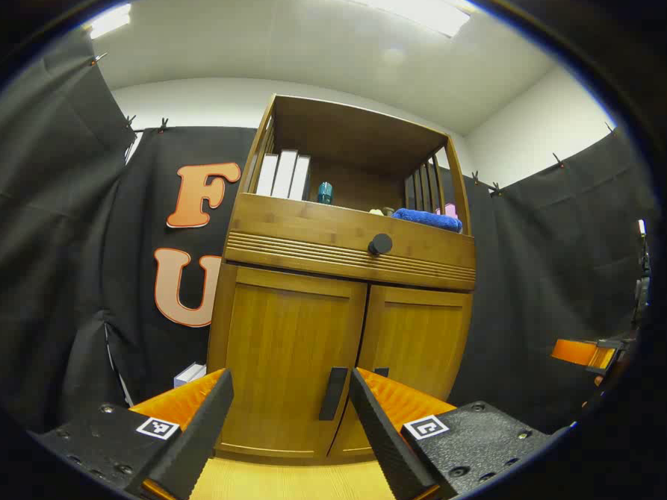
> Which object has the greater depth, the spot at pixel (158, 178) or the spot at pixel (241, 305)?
the spot at pixel (158, 178)
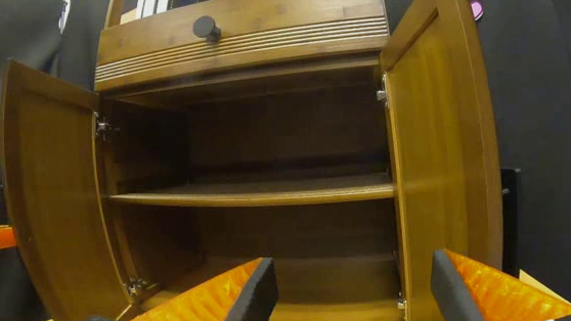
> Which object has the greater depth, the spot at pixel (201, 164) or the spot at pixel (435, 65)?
the spot at pixel (201, 164)
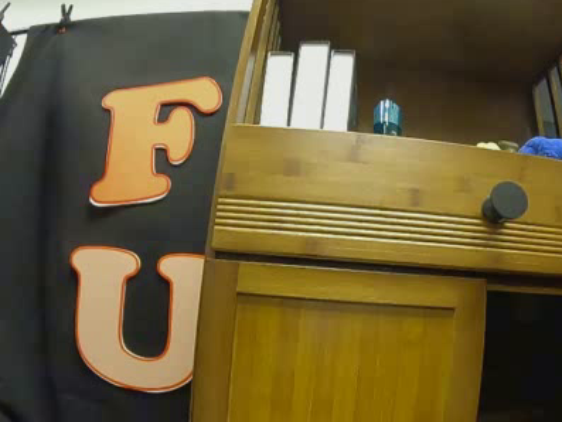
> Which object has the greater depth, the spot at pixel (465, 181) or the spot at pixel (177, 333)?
the spot at pixel (177, 333)
